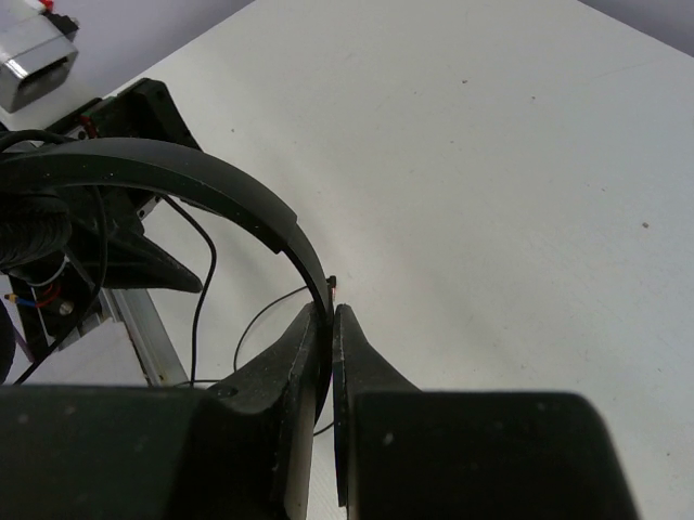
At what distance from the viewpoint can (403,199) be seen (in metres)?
0.51

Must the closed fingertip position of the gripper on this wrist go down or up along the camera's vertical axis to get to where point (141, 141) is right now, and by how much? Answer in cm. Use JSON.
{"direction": "up", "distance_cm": 5.1}

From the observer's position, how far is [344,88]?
60.7cm

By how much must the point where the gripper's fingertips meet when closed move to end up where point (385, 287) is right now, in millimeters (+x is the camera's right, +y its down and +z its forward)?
(48, 6, 312)

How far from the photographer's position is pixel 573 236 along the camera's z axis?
1.446ft

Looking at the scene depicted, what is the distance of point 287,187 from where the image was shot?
21.64 inches

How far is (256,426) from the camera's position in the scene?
0.04 meters

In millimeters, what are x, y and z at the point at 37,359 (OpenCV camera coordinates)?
(-382, 114, 517)

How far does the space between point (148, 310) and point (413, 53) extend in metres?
0.50

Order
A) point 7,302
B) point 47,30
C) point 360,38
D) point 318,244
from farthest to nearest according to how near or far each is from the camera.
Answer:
1. point 360,38
2. point 7,302
3. point 318,244
4. point 47,30

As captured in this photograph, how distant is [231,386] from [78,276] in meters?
0.57

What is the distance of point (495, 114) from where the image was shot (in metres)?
0.53

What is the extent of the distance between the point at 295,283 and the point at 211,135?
28.8 centimetres

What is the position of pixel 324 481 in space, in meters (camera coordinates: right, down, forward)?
(-0.003, 0.033, 0.065)

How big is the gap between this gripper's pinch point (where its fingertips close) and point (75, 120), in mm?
243

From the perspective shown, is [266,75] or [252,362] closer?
[252,362]

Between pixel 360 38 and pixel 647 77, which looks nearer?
pixel 647 77

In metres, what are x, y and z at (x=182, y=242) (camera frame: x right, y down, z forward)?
(-0.213, -0.031, 0.548)

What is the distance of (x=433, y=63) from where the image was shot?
0.59 m

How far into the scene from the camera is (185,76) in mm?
698

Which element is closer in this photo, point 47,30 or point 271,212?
point 271,212

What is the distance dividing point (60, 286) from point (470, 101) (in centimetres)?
57.9

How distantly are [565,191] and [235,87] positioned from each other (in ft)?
1.63

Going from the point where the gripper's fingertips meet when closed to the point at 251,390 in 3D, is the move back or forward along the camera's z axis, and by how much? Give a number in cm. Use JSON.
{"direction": "back", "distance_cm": 7.6}

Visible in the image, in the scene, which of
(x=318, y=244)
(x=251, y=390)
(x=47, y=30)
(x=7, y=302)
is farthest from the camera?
(x=7, y=302)

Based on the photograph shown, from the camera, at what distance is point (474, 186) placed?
49.2 centimetres

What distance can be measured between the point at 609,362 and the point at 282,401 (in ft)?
1.34
